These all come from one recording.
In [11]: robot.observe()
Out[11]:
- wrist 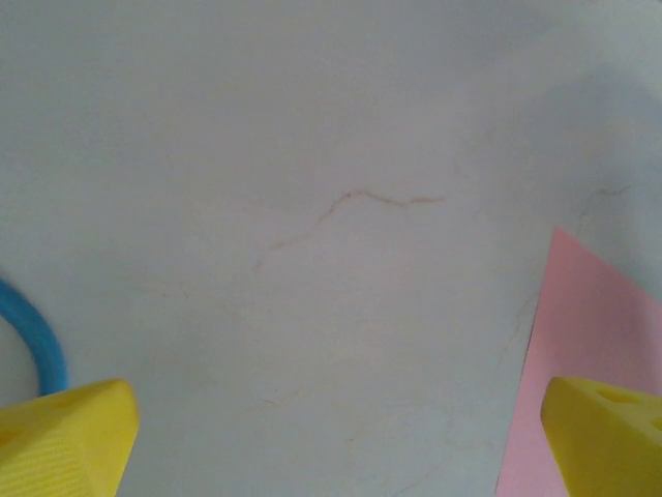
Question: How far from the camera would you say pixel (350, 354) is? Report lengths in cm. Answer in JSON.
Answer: {"answer_cm": 21.5}

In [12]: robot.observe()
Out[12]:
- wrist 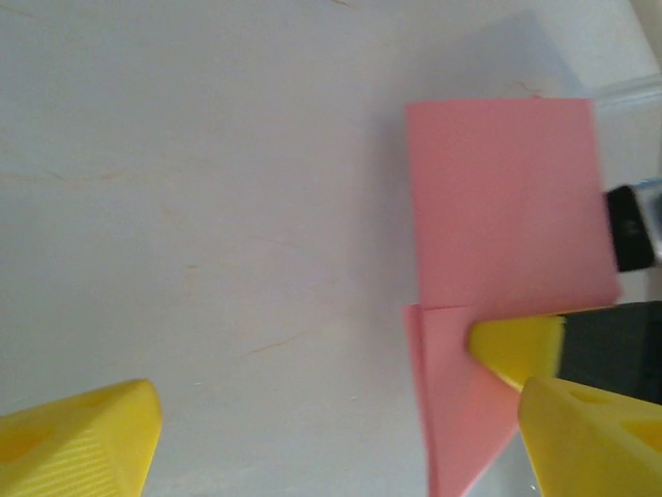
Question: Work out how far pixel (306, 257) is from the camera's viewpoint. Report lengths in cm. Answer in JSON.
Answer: {"answer_cm": 19.0}

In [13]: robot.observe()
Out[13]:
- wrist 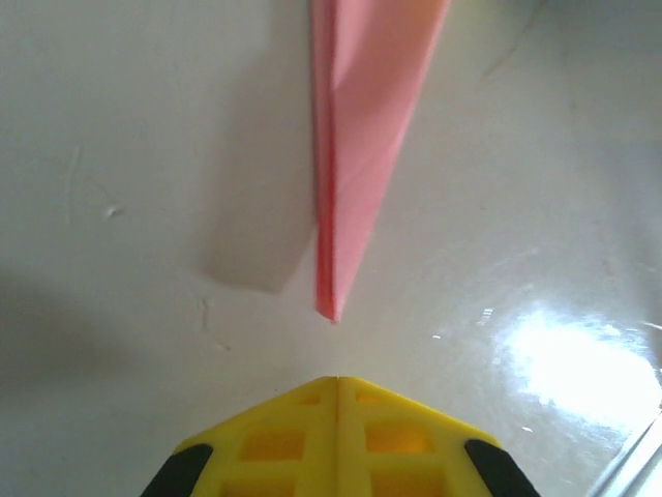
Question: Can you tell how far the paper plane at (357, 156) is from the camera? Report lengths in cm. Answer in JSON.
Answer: {"answer_cm": 9.6}

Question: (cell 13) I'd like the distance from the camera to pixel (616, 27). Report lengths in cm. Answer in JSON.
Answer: {"answer_cm": 13.8}

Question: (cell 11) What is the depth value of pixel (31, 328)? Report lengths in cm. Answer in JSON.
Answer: {"answer_cm": 14.7}

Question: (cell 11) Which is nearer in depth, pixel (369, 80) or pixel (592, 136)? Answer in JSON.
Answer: {"answer": "pixel (369, 80)"}

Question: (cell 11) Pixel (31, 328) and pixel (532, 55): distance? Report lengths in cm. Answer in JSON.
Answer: {"answer_cm": 35.6}

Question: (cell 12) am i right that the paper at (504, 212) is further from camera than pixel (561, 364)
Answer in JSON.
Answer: {"answer": true}

